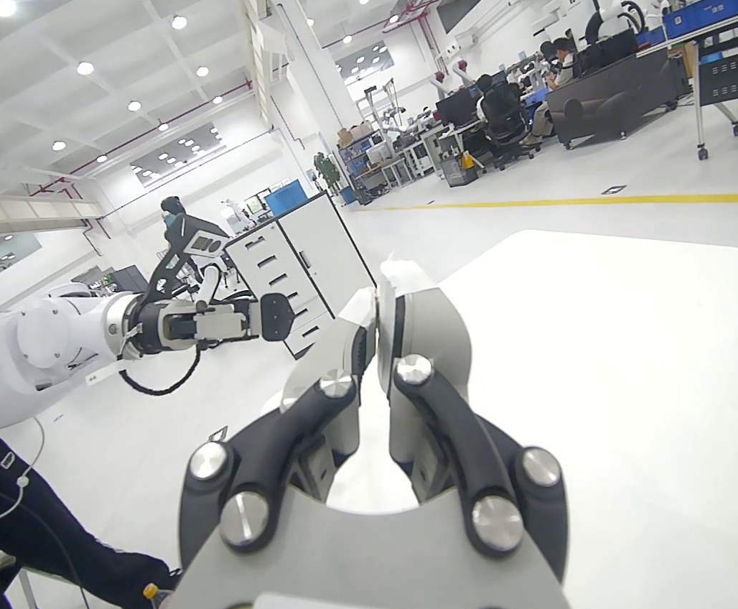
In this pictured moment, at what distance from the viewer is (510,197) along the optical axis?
129.30 inches

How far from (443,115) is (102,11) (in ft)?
15.00

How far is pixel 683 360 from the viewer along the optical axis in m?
0.28

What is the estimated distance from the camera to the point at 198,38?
4.59 m

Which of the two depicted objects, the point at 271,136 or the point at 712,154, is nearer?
the point at 712,154

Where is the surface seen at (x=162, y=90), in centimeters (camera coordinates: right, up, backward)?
(-340.8, 354.6, -517.2)

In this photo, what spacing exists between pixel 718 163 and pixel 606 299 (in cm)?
246.8

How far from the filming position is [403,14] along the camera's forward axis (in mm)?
6077

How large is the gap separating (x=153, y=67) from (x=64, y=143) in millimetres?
1911

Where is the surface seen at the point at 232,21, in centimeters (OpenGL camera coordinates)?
(-205.8, 429.3, -468.1)

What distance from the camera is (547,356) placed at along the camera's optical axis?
14.35 inches

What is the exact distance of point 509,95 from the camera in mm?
4261

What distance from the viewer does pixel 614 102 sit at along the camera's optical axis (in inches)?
117.06

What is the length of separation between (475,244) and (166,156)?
597.9 centimetres

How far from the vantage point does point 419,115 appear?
20.183ft

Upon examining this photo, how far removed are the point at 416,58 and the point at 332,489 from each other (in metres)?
8.07

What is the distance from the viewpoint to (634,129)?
10.615 ft

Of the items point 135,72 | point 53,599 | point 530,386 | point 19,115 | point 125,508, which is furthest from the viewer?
point 135,72

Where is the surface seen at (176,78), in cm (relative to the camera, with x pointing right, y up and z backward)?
(-314.1, 371.6, -512.5)

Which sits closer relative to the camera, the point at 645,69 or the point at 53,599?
the point at 53,599

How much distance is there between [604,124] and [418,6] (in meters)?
5.13

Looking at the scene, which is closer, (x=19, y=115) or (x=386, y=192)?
(x=19, y=115)

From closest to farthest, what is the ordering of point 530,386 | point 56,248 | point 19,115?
point 530,386, point 19,115, point 56,248
